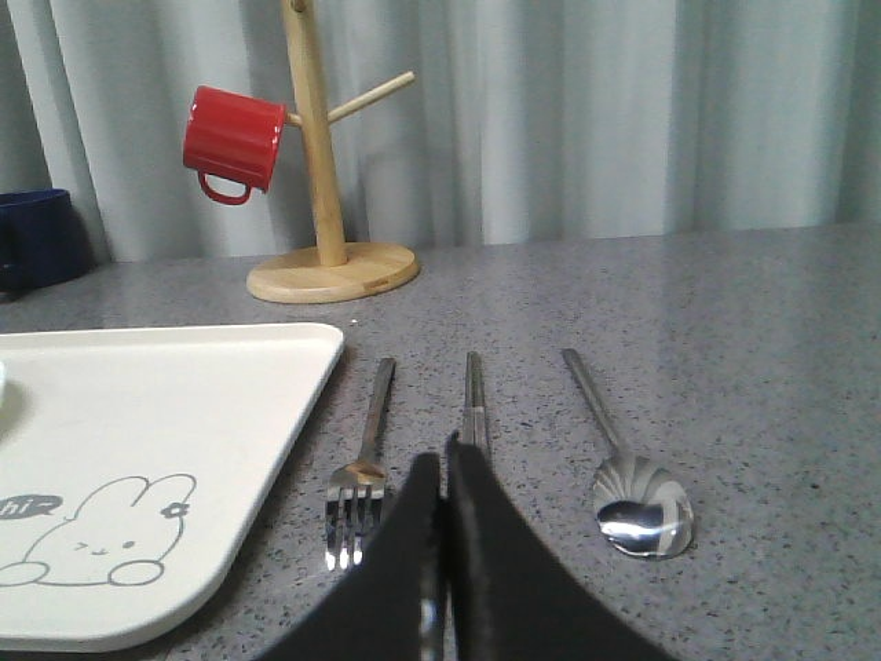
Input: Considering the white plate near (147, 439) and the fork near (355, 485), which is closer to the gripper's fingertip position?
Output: fork
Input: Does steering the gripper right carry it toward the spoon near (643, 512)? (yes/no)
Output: Yes
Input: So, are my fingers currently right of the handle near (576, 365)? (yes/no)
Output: No
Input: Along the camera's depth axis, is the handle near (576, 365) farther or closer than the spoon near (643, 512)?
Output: farther
